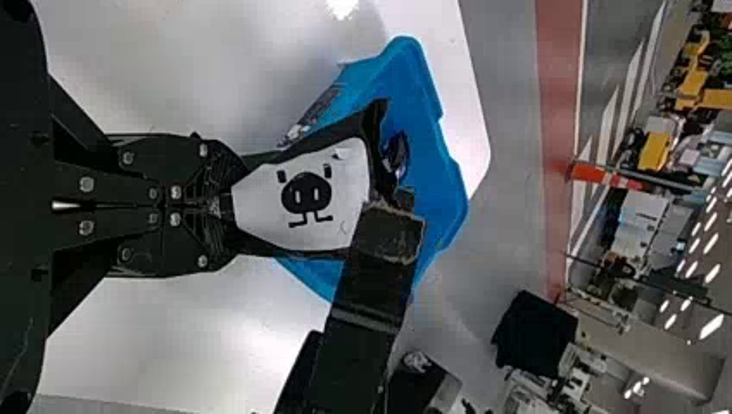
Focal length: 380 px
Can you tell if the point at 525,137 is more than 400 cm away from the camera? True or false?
False

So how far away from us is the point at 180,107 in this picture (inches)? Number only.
11

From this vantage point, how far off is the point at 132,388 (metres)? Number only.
0.33

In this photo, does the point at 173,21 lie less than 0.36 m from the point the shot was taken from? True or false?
True

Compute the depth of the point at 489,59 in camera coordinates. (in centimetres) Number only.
218

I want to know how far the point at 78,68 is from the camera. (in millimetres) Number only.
233

